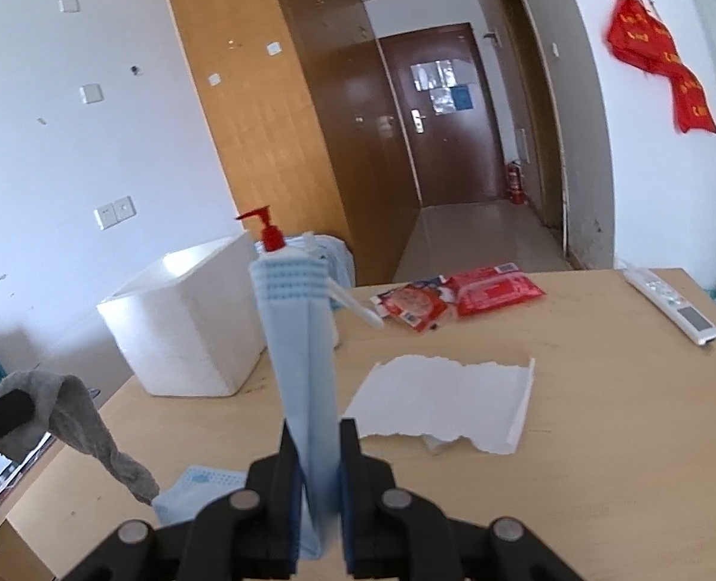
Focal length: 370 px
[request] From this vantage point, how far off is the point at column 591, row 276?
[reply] Around 47 centimeters
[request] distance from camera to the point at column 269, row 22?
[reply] Around 135 centimeters
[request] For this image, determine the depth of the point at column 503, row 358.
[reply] Around 37 centimeters
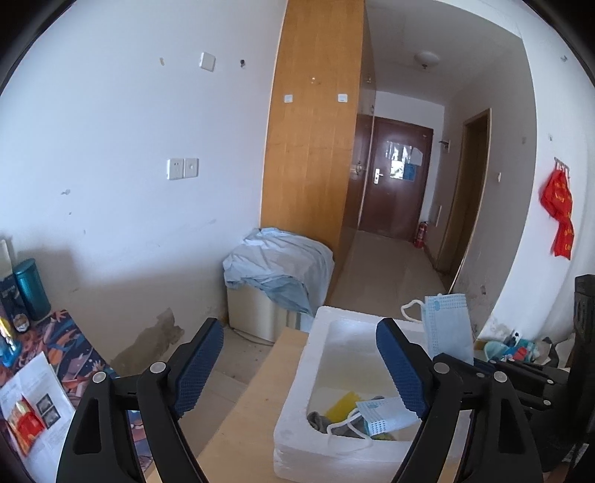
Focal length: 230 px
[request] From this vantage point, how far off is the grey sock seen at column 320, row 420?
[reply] Around 22 centimeters
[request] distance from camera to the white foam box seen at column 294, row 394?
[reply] Around 16 centimeters
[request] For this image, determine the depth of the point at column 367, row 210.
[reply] Around 370 centimeters
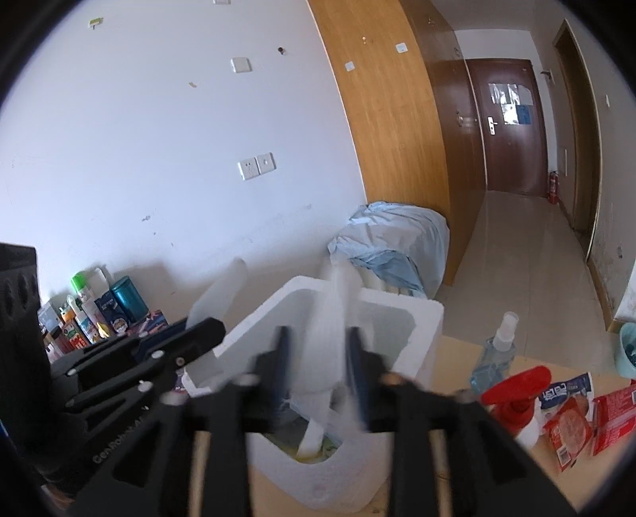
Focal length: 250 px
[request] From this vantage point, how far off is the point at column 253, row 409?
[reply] Around 7 centimeters
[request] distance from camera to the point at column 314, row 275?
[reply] Around 135 centimeters
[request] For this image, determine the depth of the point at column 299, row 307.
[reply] Around 27 centimeters
